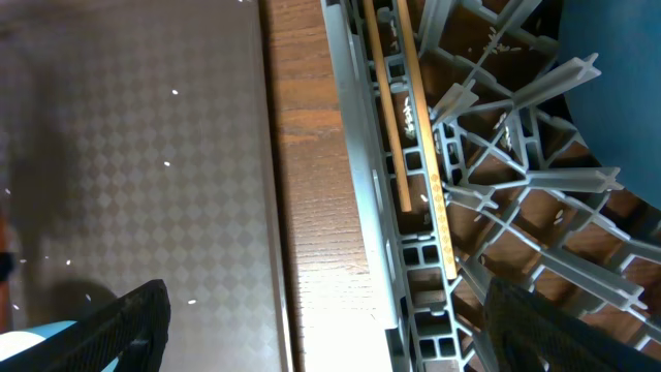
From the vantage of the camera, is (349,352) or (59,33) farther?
(59,33)

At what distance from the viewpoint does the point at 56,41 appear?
30.6 cm

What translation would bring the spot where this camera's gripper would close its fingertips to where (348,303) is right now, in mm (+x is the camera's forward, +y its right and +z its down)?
(171, 17, 60)

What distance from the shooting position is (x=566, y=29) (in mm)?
176

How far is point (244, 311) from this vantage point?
27.9cm

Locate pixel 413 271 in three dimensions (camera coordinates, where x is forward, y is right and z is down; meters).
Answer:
(0.251, 0.065, 0.065)

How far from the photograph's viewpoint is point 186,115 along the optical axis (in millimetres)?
284

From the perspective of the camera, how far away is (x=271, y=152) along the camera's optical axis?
0.888 feet

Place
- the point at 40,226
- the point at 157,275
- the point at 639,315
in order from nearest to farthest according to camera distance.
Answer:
the point at 639,315 < the point at 157,275 < the point at 40,226

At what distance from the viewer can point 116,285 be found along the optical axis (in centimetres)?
30.1

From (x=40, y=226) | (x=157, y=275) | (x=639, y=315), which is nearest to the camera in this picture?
(x=639, y=315)

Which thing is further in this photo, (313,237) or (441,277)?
(313,237)

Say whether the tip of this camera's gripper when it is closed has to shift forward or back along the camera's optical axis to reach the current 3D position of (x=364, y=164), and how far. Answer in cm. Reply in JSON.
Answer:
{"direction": "forward", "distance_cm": 6.6}

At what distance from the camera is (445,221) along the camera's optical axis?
226mm

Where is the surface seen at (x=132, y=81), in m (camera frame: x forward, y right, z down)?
(0.292, -0.171, -0.091)

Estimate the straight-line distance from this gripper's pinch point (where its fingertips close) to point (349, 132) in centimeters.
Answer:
9.1

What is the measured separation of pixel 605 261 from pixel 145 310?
10.94 inches

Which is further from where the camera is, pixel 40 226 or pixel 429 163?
pixel 40 226

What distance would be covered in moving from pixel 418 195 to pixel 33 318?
14.87 inches

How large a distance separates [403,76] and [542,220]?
0.142 meters

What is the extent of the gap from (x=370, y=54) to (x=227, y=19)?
0.126 metres

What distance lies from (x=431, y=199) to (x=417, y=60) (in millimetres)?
96

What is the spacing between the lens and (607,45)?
15.3 cm

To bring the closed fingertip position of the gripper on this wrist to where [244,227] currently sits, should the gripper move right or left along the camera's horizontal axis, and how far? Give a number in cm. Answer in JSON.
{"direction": "left", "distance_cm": 6.8}

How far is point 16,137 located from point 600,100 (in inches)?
18.01

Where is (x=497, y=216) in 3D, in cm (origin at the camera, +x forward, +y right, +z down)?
(23.4, 11.9, 2.3)

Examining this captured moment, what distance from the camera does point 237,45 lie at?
27.3 centimetres
